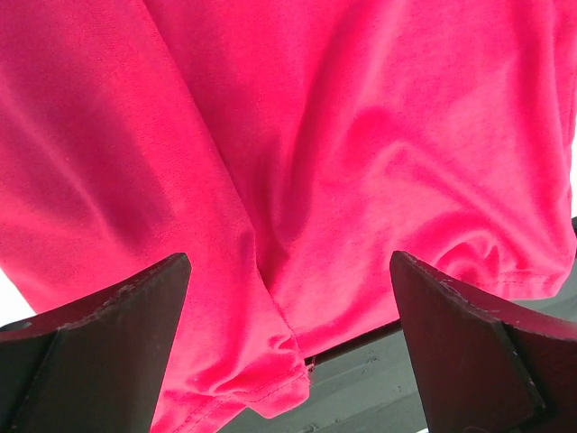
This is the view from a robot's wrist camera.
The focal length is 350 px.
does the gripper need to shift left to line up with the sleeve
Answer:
yes
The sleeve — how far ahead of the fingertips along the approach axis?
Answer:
2.0cm
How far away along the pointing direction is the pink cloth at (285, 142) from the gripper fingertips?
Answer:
3.7cm
